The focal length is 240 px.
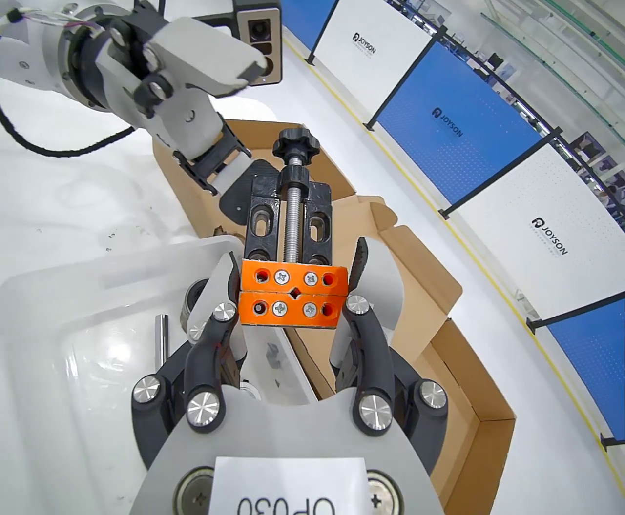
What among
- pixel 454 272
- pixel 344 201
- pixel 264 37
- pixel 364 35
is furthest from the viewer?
pixel 364 35

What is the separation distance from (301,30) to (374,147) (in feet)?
7.363

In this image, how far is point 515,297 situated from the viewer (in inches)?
99.48

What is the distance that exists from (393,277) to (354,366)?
4.1 cm

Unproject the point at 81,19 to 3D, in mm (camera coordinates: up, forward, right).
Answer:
(146, 128, -130)

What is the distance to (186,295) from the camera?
24.2 cm

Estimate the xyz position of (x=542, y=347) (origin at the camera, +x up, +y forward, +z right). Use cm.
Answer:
(-98.8, 229.9, 267.3)

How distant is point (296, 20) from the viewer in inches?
127.03

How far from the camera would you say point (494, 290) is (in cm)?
236.9

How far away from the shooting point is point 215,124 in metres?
0.167

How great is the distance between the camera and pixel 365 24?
104.13 inches

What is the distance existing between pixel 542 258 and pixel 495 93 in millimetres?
1715

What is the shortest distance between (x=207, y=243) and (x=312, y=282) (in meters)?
0.166

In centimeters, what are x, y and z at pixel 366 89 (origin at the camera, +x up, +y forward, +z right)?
(214.7, 291.8, 91.3)

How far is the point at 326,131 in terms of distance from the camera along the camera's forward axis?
235.3 centimetres

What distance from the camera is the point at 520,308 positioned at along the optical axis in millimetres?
2480

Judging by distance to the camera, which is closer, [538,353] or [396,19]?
[538,353]

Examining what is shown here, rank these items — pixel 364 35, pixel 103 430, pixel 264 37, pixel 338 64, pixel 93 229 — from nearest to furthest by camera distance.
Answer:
pixel 264 37
pixel 103 430
pixel 93 229
pixel 364 35
pixel 338 64

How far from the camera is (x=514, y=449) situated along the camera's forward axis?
56.11 inches

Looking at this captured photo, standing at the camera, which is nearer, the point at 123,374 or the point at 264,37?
the point at 264,37

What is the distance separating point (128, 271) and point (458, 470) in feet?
1.827

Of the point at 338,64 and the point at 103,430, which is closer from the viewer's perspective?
the point at 103,430

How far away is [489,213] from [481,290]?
2.899ft
